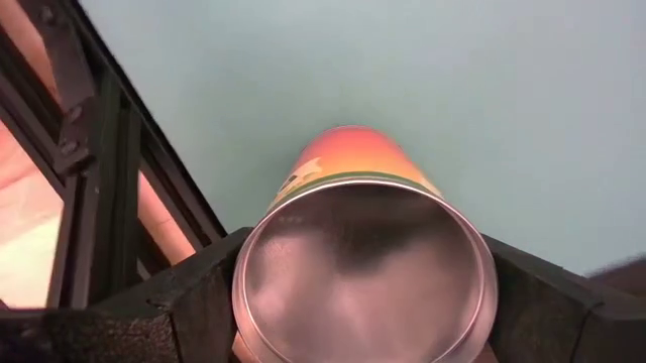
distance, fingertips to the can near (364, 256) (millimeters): 15
